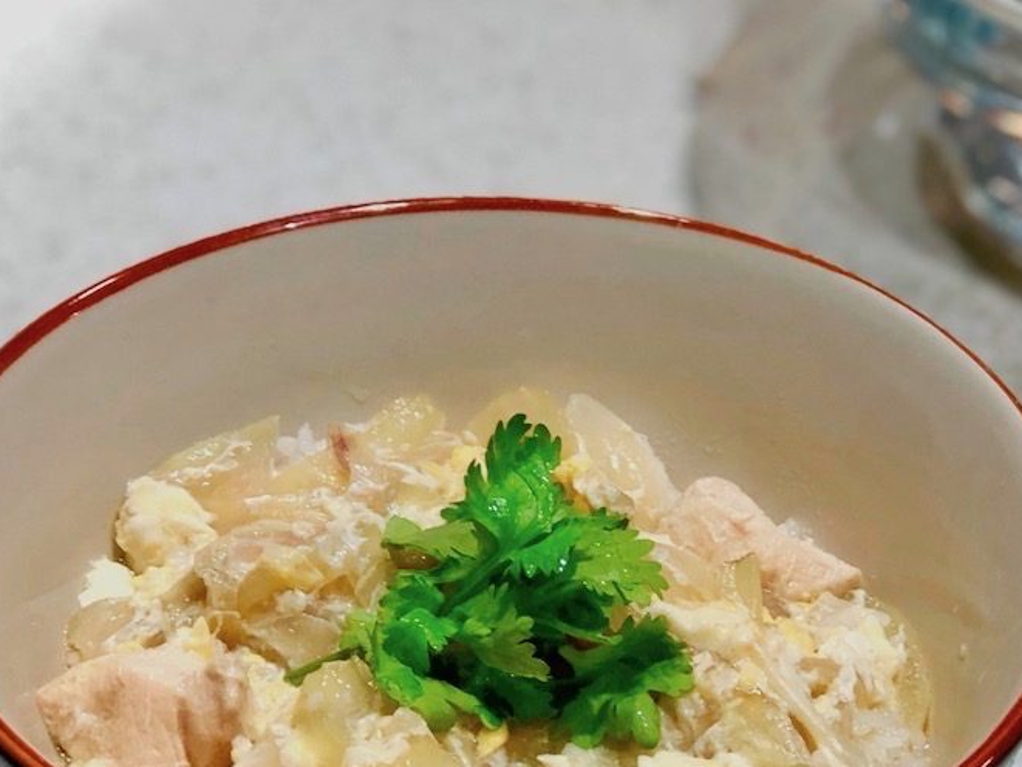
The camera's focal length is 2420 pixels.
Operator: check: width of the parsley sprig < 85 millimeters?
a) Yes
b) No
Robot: a)
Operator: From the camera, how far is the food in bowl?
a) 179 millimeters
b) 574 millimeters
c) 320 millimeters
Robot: c)
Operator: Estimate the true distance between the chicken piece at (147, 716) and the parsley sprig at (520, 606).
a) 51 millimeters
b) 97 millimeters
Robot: a)
